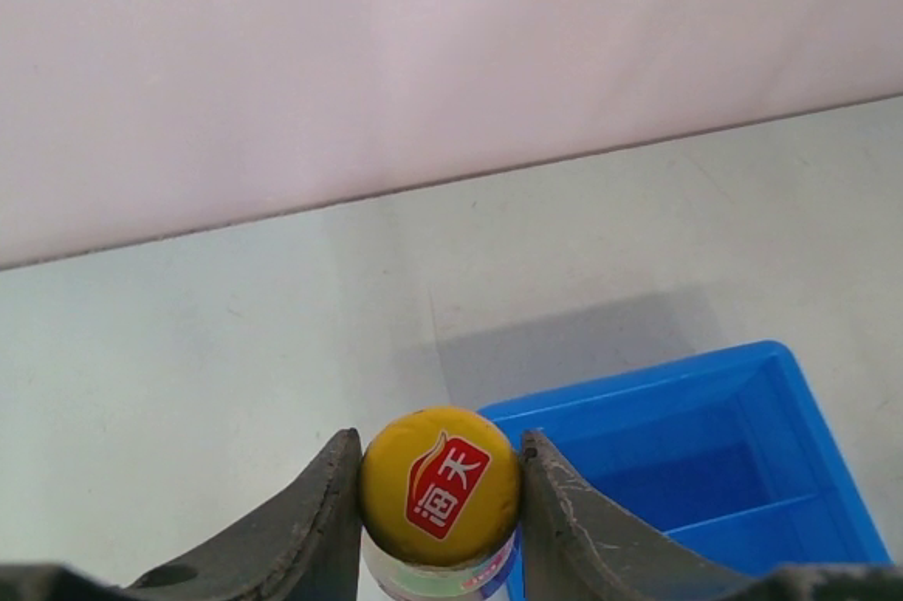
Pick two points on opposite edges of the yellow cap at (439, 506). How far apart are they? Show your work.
True size ≈ 3.0 cm
Edges: (439, 408), (439, 566)
Size in the image = 566 - 408 = 158 px
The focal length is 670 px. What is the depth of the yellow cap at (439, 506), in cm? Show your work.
Depth = focal length × true size / size in the image = 670 × 3.0 / 158 = 12.7 cm
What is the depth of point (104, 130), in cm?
43.2
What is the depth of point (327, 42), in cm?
41.1
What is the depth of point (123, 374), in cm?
48.6
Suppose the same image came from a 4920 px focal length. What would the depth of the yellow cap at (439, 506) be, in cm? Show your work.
Depth = focal length × true size / size in the image = 4920 × 3.0 / 158 = 93.4 cm
